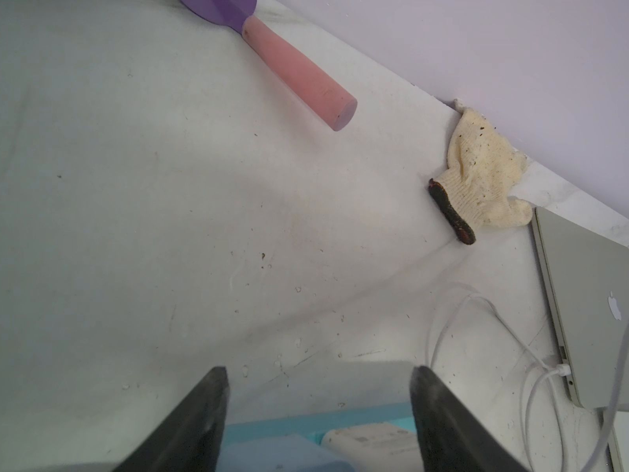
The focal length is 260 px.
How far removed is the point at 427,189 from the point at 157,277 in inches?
9.38

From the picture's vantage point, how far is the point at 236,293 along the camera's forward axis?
0.520 ft

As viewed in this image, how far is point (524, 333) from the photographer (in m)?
0.271

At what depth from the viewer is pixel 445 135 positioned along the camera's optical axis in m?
0.303

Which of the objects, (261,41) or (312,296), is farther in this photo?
(261,41)

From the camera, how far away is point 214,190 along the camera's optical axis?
0.554 feet

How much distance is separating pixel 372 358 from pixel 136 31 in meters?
0.259

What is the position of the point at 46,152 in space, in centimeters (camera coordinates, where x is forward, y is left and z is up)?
(13.8, 13.5, 4.0)

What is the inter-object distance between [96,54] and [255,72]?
0.098 m

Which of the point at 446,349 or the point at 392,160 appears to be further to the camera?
the point at 392,160

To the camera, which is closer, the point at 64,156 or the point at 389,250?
the point at 64,156

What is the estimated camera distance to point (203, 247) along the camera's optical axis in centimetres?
15.8

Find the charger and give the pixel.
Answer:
[368,443]

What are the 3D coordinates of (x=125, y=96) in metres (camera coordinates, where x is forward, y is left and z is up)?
(0.161, 0.113, 0.078)

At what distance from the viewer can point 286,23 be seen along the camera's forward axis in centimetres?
23.9

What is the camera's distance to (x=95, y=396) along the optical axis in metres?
0.122

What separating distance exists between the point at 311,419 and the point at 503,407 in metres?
0.189

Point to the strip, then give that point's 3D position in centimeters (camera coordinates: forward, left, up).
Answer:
(274, 425), at (14.8, 2.2, -9.7)

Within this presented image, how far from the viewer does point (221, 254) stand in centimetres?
16.1
